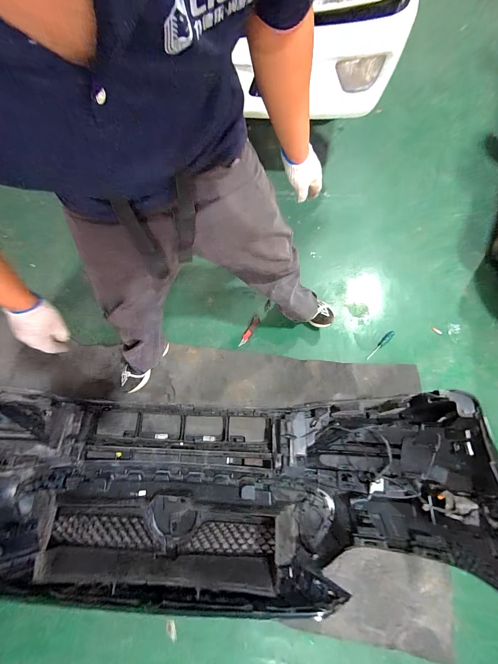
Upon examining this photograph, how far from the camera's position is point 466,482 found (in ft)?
2.413

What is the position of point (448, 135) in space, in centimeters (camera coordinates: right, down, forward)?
(121.7, -119.7, 166.0)

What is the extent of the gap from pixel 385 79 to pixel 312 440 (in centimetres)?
144.8

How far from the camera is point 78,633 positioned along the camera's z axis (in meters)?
0.907

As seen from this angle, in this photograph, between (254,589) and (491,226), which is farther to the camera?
(491,226)

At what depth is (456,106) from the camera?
5.573ft

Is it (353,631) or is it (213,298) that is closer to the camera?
(353,631)

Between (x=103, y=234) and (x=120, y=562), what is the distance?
3.349 ft

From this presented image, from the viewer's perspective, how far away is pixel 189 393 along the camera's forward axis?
1.154m

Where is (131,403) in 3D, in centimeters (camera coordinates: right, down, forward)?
(-49.1, 29.8, 113.5)

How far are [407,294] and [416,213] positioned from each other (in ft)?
1.659

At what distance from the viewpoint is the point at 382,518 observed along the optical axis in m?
0.840

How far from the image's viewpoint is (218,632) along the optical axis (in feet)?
3.005

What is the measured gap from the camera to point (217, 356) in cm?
120.9

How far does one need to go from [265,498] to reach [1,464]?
3.007 feet

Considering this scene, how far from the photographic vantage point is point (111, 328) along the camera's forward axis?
129.6 centimetres

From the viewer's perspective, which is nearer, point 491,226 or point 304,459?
point 304,459

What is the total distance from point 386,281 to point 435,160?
89.0 centimetres

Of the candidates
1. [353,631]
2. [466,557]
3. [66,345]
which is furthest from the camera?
[353,631]

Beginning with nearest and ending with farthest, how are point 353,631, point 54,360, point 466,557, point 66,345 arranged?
point 66,345, point 466,557, point 353,631, point 54,360

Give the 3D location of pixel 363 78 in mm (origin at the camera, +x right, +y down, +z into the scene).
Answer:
(465, -1026, 1105)

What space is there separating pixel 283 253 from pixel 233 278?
684mm

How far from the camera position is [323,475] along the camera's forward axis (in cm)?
93.9
